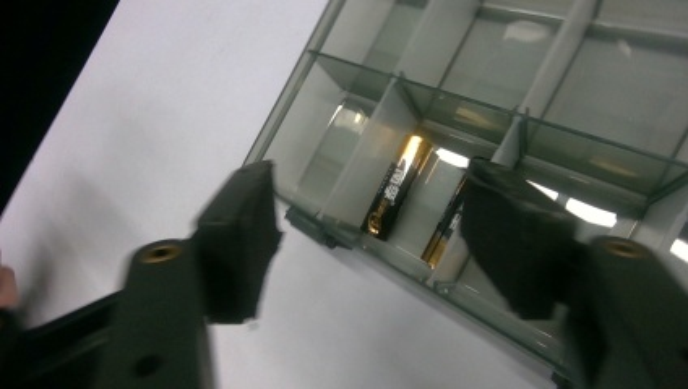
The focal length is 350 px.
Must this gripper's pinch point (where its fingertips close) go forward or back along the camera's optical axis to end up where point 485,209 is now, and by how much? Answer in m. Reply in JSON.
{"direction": "back", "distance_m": 0.028}

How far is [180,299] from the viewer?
5.8 cm

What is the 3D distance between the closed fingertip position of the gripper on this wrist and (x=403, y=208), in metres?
0.057

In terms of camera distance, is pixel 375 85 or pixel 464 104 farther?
pixel 375 85

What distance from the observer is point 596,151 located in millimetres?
111

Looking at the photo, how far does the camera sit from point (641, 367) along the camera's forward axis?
0.047 metres

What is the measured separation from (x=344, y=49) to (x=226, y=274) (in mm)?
148

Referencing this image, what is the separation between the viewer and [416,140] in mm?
160

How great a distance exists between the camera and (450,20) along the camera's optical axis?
151 millimetres

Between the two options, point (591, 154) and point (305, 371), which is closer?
point (591, 154)

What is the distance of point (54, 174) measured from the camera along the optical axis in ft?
1.040

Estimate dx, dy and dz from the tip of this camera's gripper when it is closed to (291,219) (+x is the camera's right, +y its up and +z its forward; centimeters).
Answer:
(-3.2, -0.5, 4.4)

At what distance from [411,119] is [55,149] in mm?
341

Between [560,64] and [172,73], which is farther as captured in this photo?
[172,73]

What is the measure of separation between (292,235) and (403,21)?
0.427 ft

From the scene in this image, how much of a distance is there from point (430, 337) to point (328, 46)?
0.138 meters

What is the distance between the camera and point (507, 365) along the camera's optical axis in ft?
0.442

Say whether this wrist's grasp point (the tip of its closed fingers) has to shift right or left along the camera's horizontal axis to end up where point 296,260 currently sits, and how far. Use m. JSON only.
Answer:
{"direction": "left", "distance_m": 0.034}

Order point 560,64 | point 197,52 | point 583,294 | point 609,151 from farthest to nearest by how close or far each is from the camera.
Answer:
point 197,52, point 560,64, point 609,151, point 583,294

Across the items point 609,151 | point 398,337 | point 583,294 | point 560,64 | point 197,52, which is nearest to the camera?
point 583,294

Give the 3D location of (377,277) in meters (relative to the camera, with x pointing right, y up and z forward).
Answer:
(0.016, -0.039, 0.165)

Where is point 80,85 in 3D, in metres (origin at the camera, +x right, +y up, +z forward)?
(-0.251, 0.104, 0.334)

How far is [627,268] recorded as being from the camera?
0.202ft

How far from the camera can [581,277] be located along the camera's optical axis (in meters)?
0.066

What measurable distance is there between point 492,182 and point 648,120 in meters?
0.098

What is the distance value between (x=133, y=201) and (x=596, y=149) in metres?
0.277

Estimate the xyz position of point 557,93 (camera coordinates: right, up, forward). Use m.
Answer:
(0.091, 0.043, 0.149)
